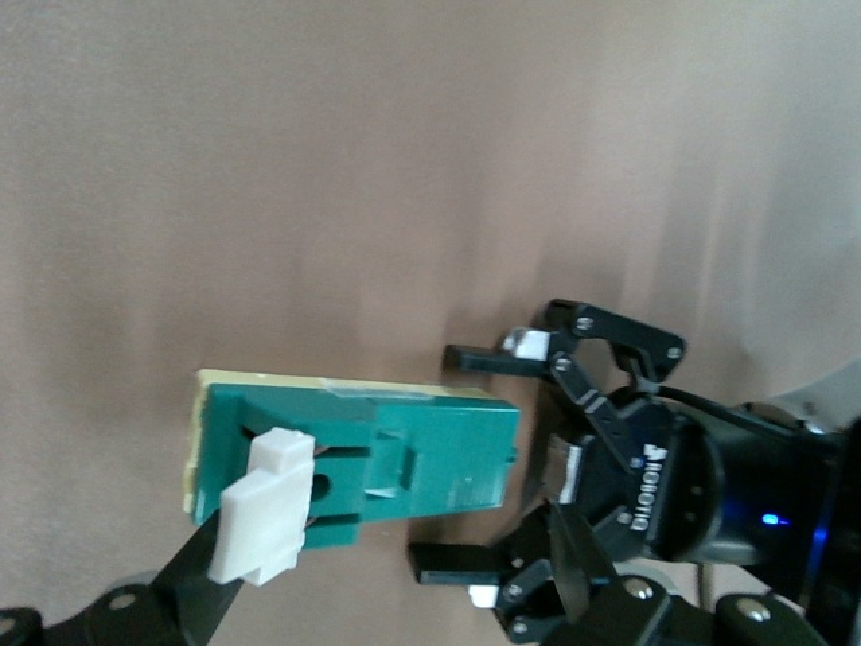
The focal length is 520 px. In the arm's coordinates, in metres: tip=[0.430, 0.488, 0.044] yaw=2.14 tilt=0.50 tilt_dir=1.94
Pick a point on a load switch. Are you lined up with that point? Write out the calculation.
Load switch: pixel (384, 456)
Where the gripper would land: (377, 489)
Offset right in the picture ≈ 0.003 m
Offset up in the picture ≈ 0.011 m
Picture right, in the arm's axes = (cos(yaw), sin(yaw)) = (cos(2.14), sin(2.14)) = (-0.539, 0.842)
Picture up, in the arm's axes = (-sin(yaw), cos(yaw)) = (-0.842, -0.539)
Move = offset right × picture right + offset up × picture up = 0.003 × (-0.539, 0.842) + 0.011 × (-0.842, -0.539) = (-0.011, -0.003) m
Goal = tip + move = (0.430, 0.488) + (-0.011, -0.003) = (0.419, 0.485) m
Distance to move = √((-0.011)² + (-0.003)²) = 0.011 m
Lined up (within 0.02 m)? 0.011 < 0.02, so yes
